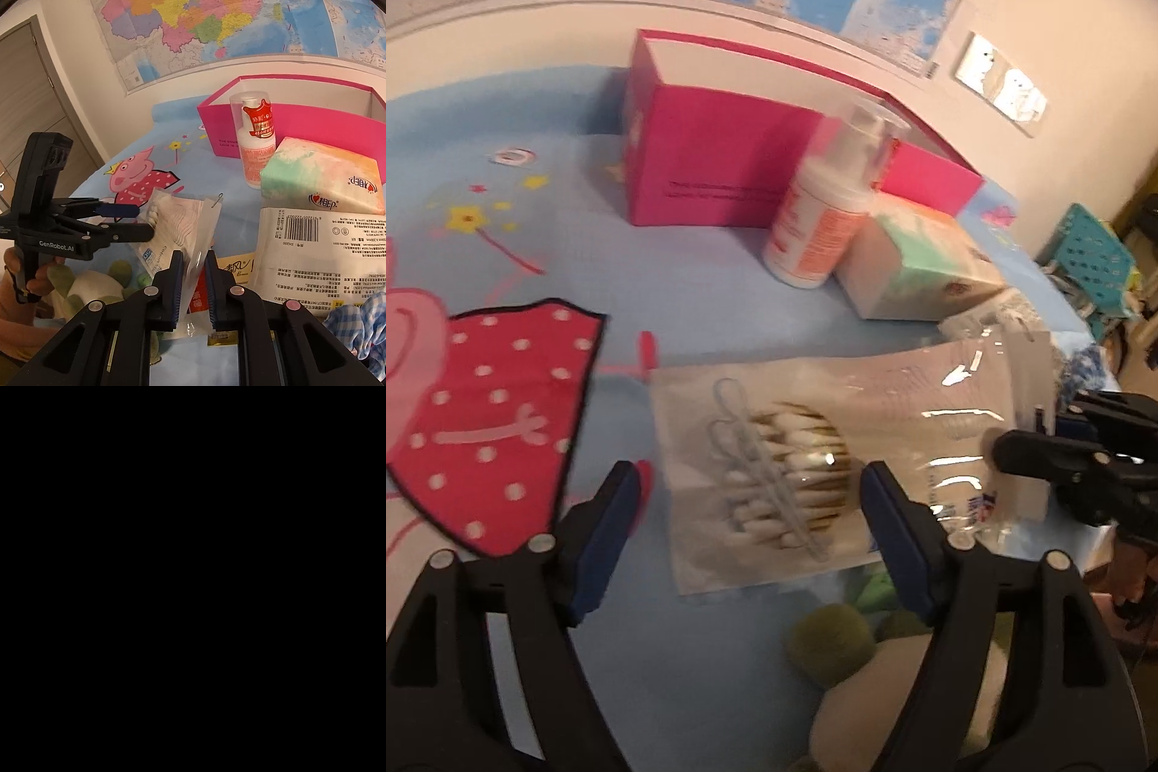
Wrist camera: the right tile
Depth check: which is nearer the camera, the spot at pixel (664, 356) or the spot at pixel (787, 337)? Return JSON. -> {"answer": "spot at pixel (664, 356)"}
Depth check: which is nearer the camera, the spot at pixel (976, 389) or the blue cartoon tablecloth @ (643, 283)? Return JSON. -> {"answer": "spot at pixel (976, 389)"}
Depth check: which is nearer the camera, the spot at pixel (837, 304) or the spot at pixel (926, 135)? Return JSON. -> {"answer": "spot at pixel (837, 304)"}
